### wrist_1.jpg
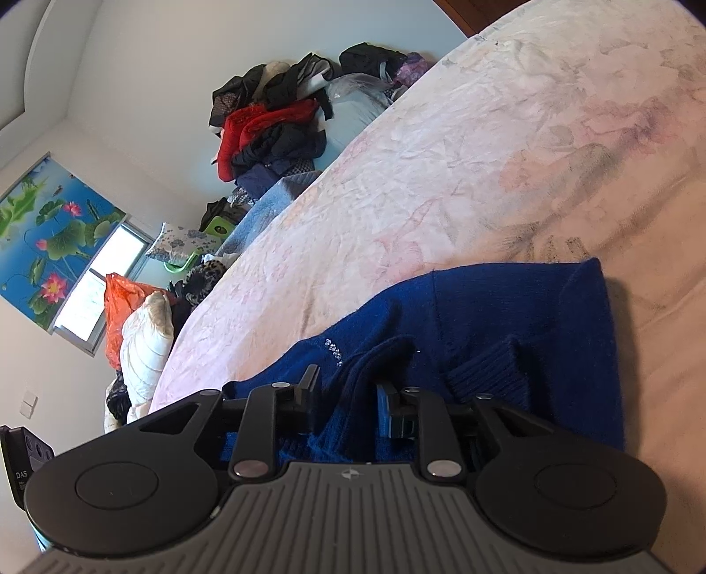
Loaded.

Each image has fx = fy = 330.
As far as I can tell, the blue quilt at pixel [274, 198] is 87.3 centimetres from the camera.
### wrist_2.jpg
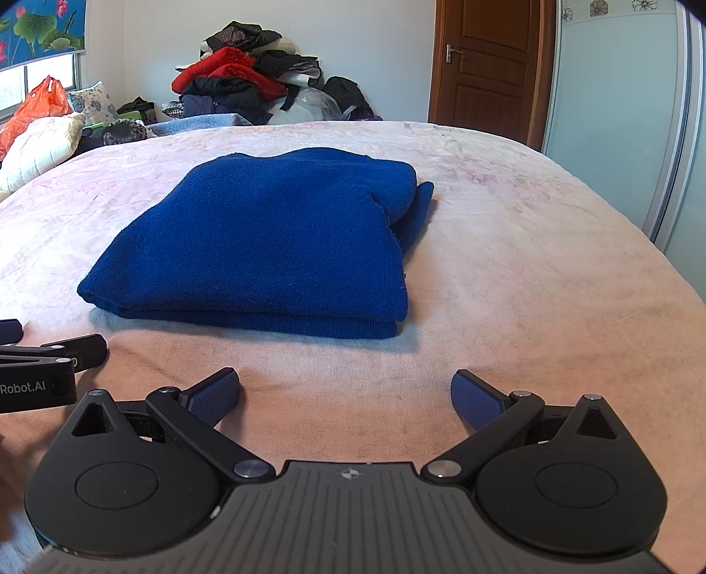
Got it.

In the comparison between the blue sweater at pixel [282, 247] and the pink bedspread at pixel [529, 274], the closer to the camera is the blue sweater.
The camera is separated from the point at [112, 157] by 56.1 centimetres.
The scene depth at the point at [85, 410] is 6.4 centimetres.
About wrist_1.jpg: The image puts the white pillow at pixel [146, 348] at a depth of 81.7 centimetres.
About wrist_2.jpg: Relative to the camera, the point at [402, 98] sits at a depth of 206.8 centimetres.
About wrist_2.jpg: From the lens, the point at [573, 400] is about 12.8 centimetres away.
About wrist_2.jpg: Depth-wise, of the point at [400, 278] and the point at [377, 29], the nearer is the point at [400, 278].
